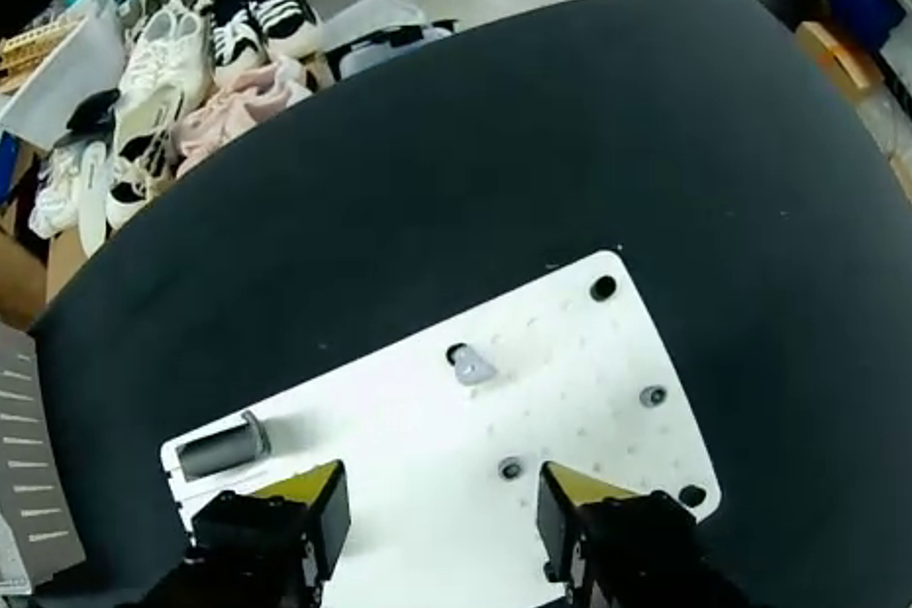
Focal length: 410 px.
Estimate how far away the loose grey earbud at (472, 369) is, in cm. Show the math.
Actual size: about 2.1 cm
Edges: (450, 347), (485, 382)
Size in the image = sqrt((485 - 450)^2 + (382 - 347)^2) = 49 px
Distance from the camera = focal length * actual size / size in the image = 410 * 2.1 / 49 = 17.6 cm
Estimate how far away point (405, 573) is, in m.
0.183
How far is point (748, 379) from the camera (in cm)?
19.2
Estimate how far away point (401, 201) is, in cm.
23.5
